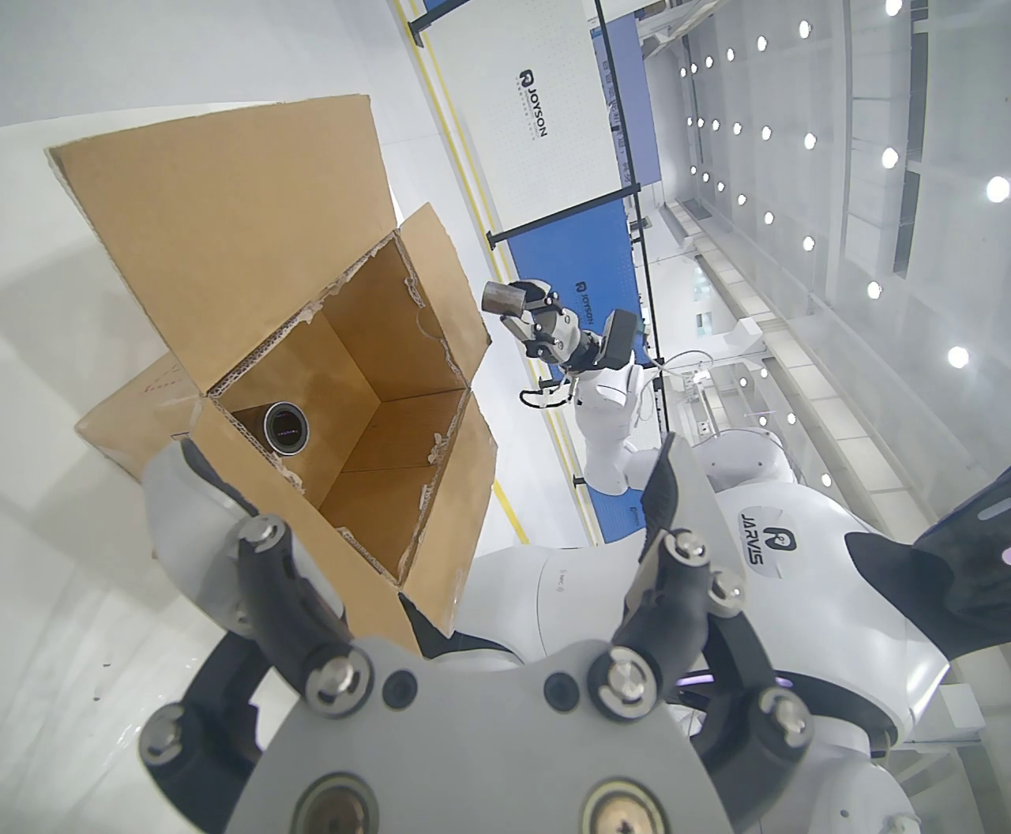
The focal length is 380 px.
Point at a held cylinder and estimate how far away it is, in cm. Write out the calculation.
Pixel: (504, 296)
Edge pixels: (481, 295), (524, 304)
Size in the image = √((524 − 481)² + (304 − 295)²) = 44 px
Actual size ≈ 5.7 cm
Depth = focal length × actual size / size in the image = 380 × 5.7 / 44 = 49.2 cm
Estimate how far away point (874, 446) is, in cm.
448.3
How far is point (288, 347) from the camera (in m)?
0.442
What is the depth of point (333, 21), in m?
1.567
